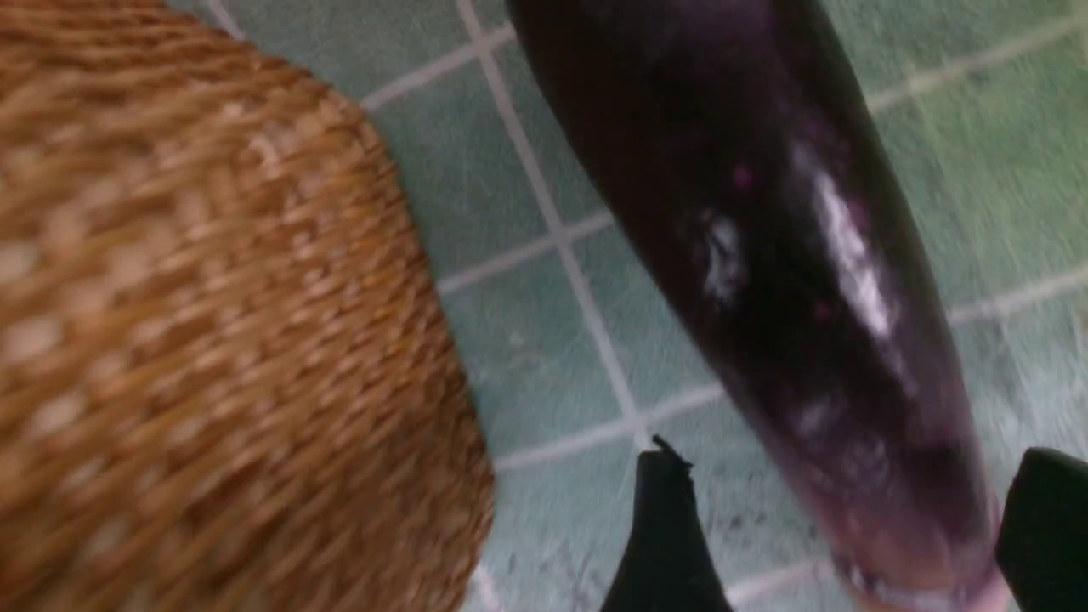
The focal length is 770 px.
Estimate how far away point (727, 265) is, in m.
0.111
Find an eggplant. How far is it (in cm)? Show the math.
Position in the image: (766, 256)
Opposite edges: (690, 336), (915, 232)
Span in the image = √((915 - 690)² + (336 - 232)²) = 248 px
Actual span ≈ 3.6 cm
Depth = focal length × actual span / span in the image = 770 × 3.6 / 248 = 11.2 cm
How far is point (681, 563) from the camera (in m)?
0.083
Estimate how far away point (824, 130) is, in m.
0.104
